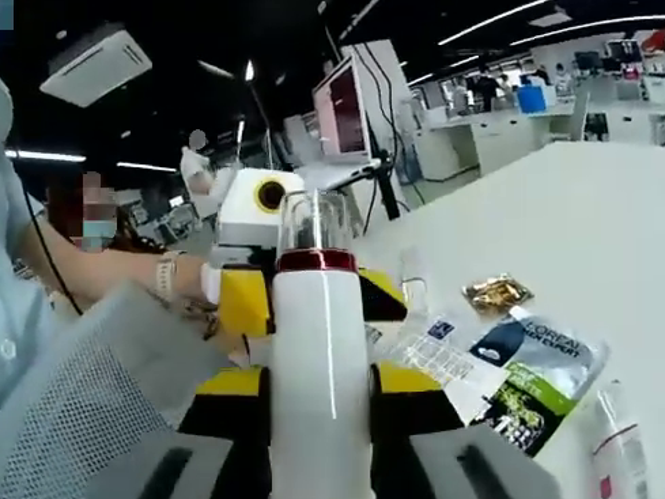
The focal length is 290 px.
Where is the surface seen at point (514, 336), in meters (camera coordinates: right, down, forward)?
(0.161, 0.078, 0.209)

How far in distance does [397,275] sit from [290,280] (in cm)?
31.4

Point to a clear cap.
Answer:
(316,223)

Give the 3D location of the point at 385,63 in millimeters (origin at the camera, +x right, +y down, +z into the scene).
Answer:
(851, -2886, 3731)

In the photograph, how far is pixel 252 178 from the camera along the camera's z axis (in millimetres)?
213

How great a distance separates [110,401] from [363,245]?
47.5cm

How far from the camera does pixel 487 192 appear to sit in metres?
0.57

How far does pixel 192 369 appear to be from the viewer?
0.825 ft

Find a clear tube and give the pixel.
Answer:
[619, 457]

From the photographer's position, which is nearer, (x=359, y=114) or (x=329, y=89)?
(x=359, y=114)

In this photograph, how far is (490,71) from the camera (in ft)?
12.37

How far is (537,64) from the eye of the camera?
317.4 cm

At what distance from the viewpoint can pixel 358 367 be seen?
9.6cm

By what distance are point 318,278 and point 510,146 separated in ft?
9.18

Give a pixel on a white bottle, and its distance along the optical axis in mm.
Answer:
(320,362), 93 mm

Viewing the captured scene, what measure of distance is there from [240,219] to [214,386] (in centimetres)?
14.2

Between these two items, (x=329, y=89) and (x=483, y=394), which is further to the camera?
(x=329, y=89)

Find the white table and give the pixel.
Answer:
(626, 239)

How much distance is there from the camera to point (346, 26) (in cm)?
320.2

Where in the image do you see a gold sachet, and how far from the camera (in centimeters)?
[497,291], 27.6 centimeters

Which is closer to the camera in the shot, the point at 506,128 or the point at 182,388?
the point at 182,388

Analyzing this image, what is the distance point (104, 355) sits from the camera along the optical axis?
0.17 m
